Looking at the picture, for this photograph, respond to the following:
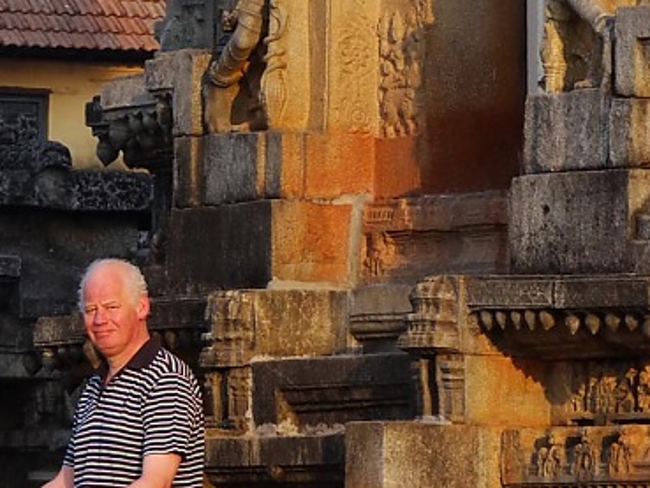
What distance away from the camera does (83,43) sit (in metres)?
37.4

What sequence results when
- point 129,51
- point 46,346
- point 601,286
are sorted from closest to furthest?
point 601,286 < point 46,346 < point 129,51

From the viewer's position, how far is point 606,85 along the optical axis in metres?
17.2

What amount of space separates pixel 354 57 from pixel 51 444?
997 cm

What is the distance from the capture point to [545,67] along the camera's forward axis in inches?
693

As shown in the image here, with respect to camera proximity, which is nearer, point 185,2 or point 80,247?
point 185,2

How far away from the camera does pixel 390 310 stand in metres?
18.6

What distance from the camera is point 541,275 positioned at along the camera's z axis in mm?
17257

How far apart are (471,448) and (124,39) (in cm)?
2050

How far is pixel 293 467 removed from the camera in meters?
18.0

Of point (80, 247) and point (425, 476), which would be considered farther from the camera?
point (80, 247)

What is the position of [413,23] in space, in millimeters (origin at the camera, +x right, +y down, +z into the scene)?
(373, -933, 19011)

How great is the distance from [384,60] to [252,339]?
4.55ft

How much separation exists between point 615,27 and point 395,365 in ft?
5.85

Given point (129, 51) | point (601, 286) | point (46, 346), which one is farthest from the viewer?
point (129, 51)

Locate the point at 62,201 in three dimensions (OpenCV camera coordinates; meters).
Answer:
(-1.66, -0.27, 28.34)

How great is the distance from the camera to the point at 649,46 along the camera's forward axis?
17.1m

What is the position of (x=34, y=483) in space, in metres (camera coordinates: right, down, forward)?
(-1.88, 1.55, 29.10)

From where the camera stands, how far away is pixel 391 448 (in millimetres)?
17208

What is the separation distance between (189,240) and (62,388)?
5.71m

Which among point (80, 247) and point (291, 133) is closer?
point (291, 133)

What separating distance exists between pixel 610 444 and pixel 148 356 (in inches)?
73.3

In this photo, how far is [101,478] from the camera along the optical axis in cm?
1742
